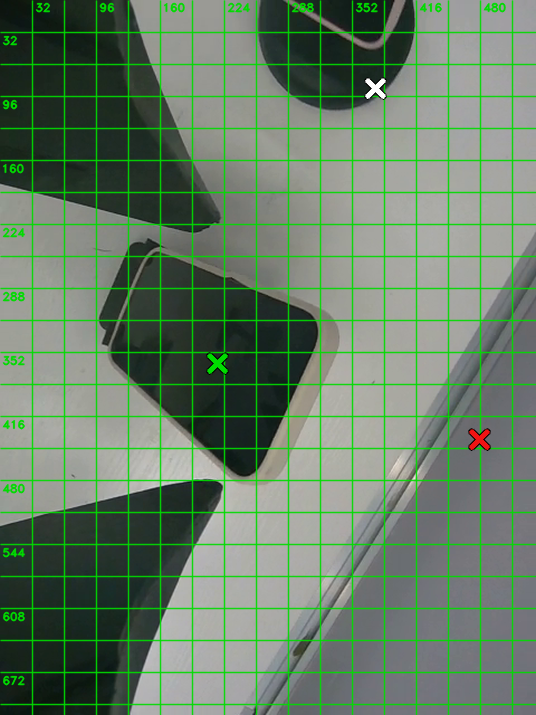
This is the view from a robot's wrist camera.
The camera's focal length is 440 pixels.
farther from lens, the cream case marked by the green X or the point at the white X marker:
the point at the white X marker
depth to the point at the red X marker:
36.1 centimeters
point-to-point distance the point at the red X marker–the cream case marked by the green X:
26.9 centimeters
